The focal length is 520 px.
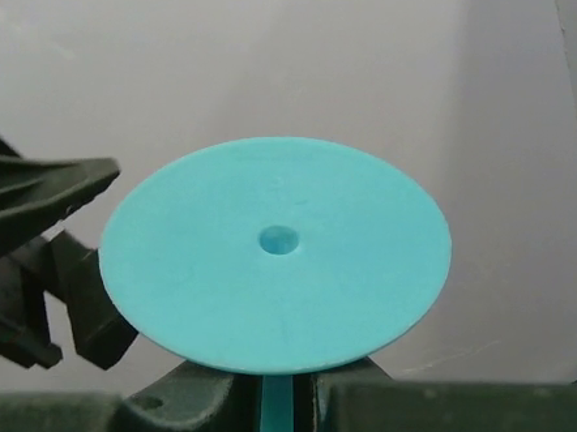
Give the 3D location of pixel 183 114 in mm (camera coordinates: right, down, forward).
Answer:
(-117, -113, 587)

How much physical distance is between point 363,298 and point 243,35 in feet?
1.787

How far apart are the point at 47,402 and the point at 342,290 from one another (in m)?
0.071

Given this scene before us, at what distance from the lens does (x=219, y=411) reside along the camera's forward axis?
6.5 cm

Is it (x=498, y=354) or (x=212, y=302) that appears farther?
(x=498, y=354)

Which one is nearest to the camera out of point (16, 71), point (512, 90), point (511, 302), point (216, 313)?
point (216, 313)

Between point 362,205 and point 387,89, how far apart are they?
1.852 feet

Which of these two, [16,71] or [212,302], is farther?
[16,71]

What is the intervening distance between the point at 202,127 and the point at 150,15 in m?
0.127

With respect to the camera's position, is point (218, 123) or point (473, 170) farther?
point (473, 170)

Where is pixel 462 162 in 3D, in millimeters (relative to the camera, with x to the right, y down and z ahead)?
(236, -72, 689)

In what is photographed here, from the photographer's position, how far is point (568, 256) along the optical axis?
762 mm

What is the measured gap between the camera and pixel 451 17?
2.150ft

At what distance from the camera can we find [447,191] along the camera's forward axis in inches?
27.12

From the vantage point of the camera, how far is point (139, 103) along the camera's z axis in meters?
0.574

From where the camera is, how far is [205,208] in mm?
115

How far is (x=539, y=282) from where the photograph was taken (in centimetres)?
75.4

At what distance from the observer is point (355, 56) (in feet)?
2.067

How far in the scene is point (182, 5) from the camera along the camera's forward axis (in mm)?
570

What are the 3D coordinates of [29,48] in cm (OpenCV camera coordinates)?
(-26.2, -16.8, 53.9)

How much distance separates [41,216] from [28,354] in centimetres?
7.5

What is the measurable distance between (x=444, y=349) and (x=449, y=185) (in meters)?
0.236

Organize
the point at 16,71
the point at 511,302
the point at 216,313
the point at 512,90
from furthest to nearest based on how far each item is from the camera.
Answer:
the point at 511,302, the point at 512,90, the point at 16,71, the point at 216,313
